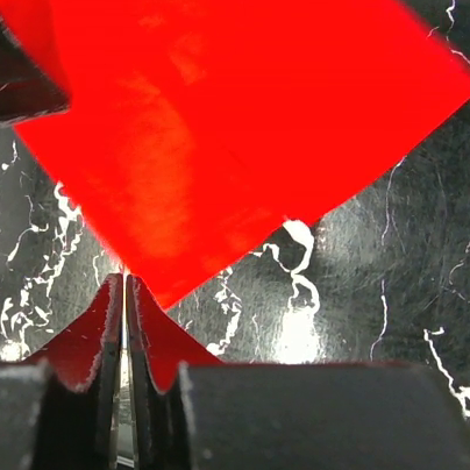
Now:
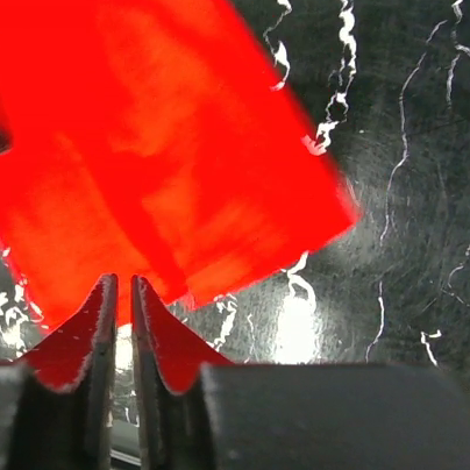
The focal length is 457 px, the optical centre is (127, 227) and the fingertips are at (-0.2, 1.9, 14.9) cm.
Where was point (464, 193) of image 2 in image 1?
[462, 192]
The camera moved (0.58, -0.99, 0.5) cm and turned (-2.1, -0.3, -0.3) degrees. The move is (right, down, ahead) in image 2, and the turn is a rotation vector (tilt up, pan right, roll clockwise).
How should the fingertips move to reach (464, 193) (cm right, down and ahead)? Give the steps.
Same point in image 1: (462, 192)
Lens distortion: small
Corrected for the turn = (462, 192) rotated by (2.1, 0.3, 0.3) degrees = (467, 177)
Shift in y = 177 - 193 = -16 px
Pixels from centre = 177 - 227 = -50 px
Depth = (focal length * move down - pixels from centre * move ahead) / shift = (457 * (-0.99) - (-50) * 0.5) / (-16) = (-452.43 - (-25)) / (-16) = -427.43 / (-16) = 26.7 cm
Right of the camera ~ 20.0 cm
Down from the camera ~ -2.0 cm
Offset = (right, down, depth) - fingertips = (20.0, -2.0, 26.7) - (-0.2, 1.9, 14.9) = (20.2, -3.9, 11.8) cm
If I closed now, would that point be between the fingertips? no
